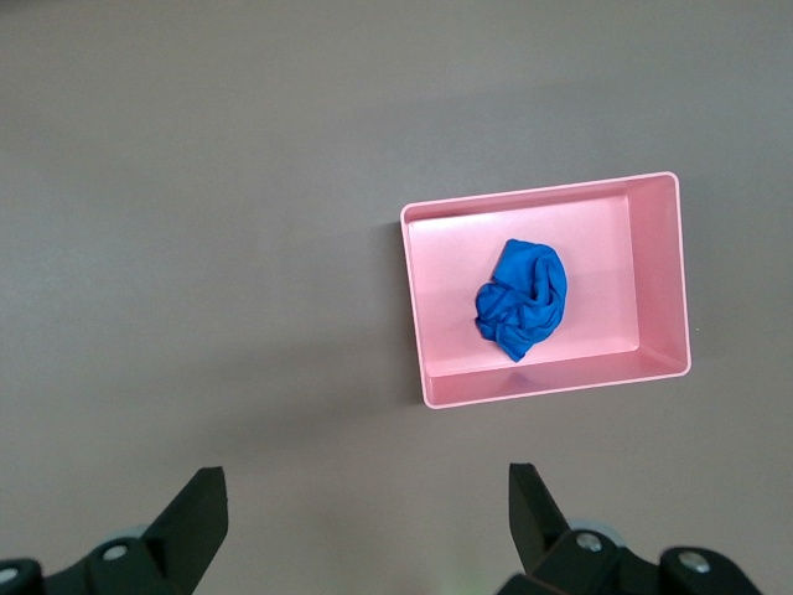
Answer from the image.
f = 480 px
Question: Report the vector from the camera to the deep blue cloth wad as three numbers in centimetres, with axes x right, y down, z forward.
Answer: (15.5, 0.6, 60.8)

